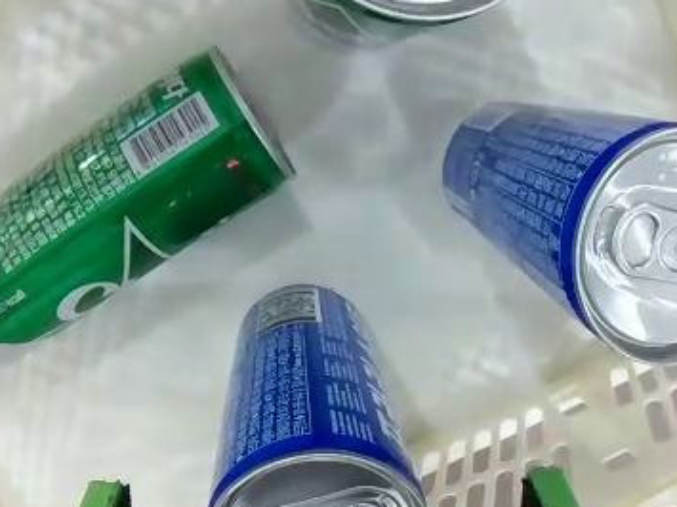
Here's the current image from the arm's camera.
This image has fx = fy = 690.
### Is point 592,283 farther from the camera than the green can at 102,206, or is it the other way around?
Between point 592,283 and the green can at 102,206, the more distant from the lens is the green can at 102,206.

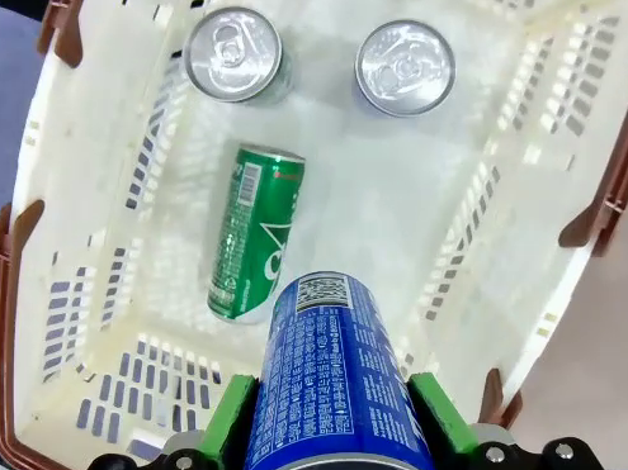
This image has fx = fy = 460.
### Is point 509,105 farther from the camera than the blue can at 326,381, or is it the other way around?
Between point 509,105 and the blue can at 326,381, the more distant from the lens is point 509,105.

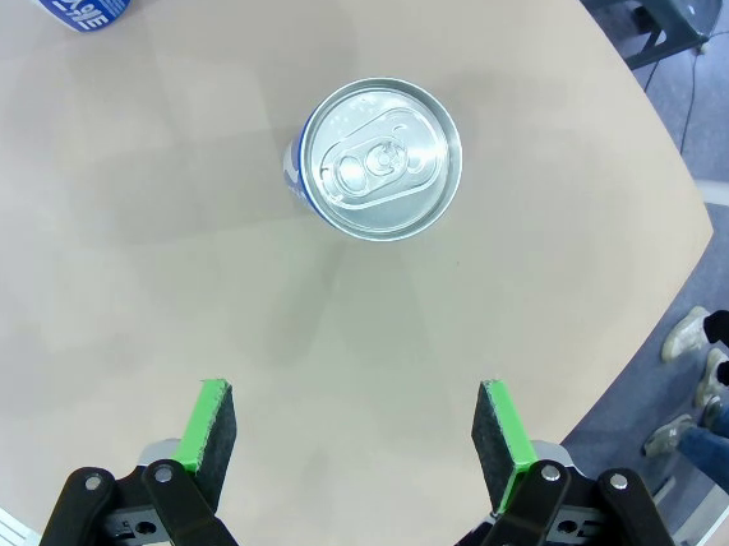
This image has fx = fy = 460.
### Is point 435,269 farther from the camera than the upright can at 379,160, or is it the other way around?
Between point 435,269 and the upright can at 379,160, the more distant from the lens is point 435,269.

